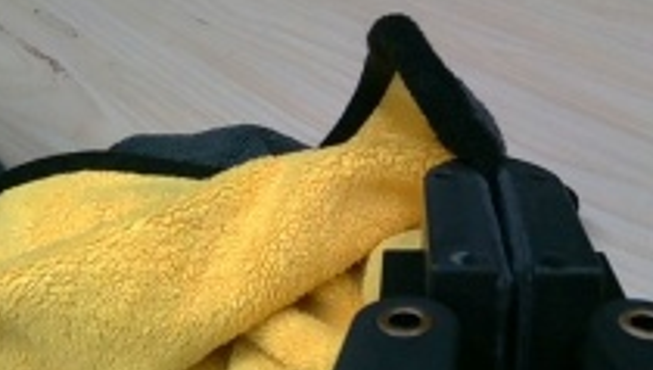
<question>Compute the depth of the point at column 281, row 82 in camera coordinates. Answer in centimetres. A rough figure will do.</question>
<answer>It's roughly 37 centimetres from the lens.</answer>
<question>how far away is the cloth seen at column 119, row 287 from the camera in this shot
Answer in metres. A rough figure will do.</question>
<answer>I'd say 0.16 metres.</answer>
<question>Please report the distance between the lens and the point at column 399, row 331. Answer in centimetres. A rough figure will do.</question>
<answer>About 7 centimetres from the camera.</answer>
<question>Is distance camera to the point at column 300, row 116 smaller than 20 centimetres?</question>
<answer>no</answer>
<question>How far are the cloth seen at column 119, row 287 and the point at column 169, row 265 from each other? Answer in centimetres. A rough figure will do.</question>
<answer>It's about 1 centimetre.</answer>
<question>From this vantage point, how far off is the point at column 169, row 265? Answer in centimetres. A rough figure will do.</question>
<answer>16 centimetres from the camera.</answer>
